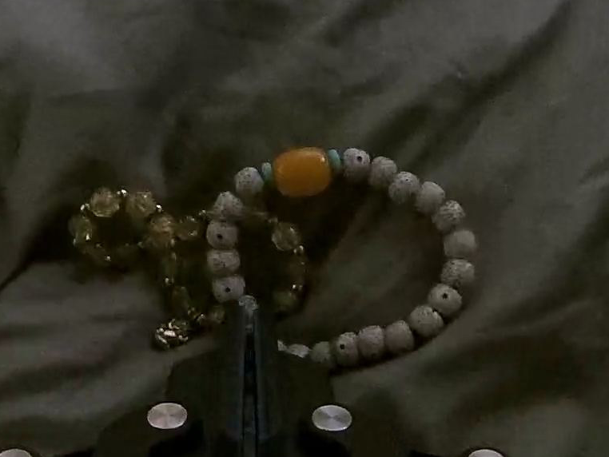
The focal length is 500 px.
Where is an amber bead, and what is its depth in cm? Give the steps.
Pixel: (302, 171)
Edges: (273, 175), (331, 169)
Apparent span = sqrt((331 - 273)^2 + (175 - 169)^2) = 58 px
Physical span ≈ 1.5 cm
Depth = focal length * physical span / apparent span = 500 * 1.5 / 58 = 12.9 cm
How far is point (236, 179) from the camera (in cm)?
12.7
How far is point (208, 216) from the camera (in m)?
0.130
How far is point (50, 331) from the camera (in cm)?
12.2
